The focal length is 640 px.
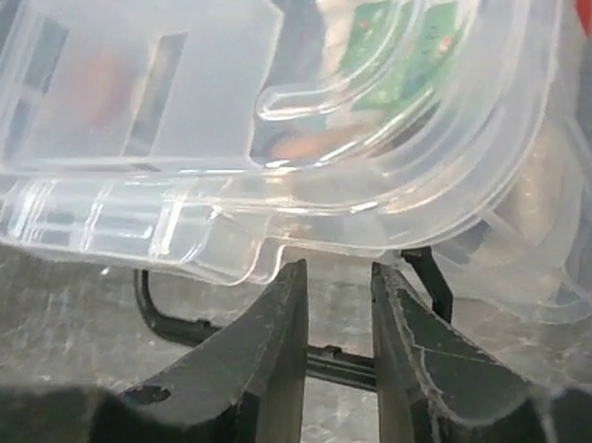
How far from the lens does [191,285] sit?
30.6 centimetres

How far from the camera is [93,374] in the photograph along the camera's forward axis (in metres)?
0.330

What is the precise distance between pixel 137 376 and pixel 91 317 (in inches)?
2.01

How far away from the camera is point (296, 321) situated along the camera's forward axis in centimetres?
11.2

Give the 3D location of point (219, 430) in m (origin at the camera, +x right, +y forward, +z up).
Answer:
(-0.006, 0.050, -0.016)

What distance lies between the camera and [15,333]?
1.243ft

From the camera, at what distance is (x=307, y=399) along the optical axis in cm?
24.9

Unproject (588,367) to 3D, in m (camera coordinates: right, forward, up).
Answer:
(0.091, 0.192, -0.046)

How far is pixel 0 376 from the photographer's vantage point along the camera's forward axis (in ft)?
1.231

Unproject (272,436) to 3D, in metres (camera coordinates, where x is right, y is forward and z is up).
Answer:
(-0.003, 0.079, -0.026)

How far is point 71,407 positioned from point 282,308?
7.5cm

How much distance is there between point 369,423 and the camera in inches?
9.12

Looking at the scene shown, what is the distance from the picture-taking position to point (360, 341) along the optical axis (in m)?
0.243

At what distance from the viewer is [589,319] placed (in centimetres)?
19.6
